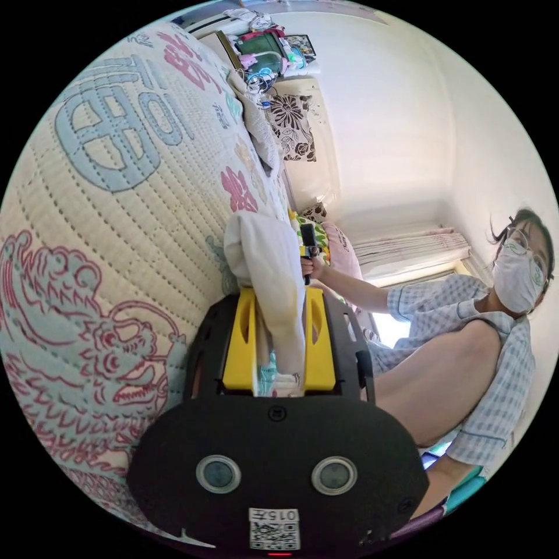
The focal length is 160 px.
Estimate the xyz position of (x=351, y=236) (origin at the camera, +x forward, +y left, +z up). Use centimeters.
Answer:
(201.4, -95.3, 64.4)

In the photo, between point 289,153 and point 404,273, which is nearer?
point 289,153

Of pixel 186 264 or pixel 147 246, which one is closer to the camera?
pixel 147 246

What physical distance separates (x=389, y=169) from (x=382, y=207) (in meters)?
0.542

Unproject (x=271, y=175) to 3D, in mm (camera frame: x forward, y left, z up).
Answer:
(583, 39, 449)

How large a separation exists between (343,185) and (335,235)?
30.78 inches

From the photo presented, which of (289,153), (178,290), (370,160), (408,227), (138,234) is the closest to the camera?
(138,234)

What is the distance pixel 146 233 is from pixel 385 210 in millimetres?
2606

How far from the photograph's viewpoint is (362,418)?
4.1 cm

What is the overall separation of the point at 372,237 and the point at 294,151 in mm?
1444

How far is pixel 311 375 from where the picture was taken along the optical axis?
0.208 feet

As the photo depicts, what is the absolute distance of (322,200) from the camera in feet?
5.846

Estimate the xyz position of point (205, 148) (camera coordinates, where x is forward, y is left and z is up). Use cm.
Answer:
(12.7, 8.1, 14.7)

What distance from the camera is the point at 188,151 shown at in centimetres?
10.1

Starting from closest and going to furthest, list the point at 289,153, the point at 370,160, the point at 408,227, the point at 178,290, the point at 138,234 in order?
the point at 138,234 → the point at 178,290 → the point at 289,153 → the point at 370,160 → the point at 408,227

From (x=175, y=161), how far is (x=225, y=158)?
0.119 meters

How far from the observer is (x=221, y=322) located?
88mm

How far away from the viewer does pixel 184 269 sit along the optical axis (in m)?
0.091

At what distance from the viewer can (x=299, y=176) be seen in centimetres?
151.5

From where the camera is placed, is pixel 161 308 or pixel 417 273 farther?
pixel 417 273

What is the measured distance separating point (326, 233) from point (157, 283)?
1.584m

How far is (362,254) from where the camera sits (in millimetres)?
1811

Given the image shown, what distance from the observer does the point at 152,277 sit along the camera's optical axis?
66 millimetres
